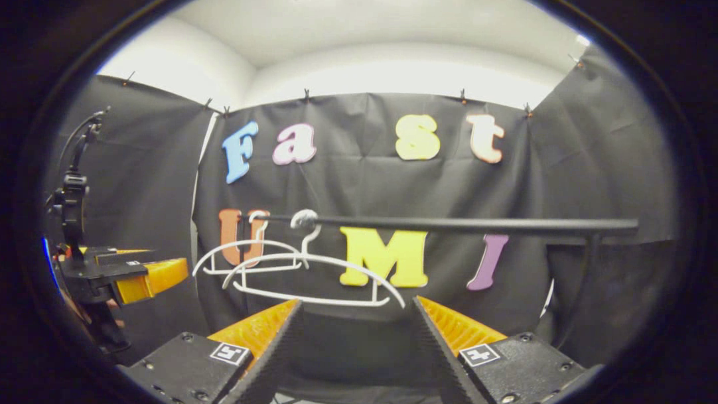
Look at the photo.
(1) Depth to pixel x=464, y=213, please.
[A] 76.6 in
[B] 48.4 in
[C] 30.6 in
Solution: [C]
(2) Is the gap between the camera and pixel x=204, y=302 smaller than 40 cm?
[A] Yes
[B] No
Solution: [B]
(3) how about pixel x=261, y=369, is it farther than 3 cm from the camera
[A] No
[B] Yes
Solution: [B]
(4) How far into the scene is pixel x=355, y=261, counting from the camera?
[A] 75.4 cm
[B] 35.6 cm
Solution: [A]
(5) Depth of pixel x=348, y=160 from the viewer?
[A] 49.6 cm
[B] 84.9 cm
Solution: [B]
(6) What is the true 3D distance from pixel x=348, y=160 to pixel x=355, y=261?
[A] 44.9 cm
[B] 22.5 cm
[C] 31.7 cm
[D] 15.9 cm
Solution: [A]
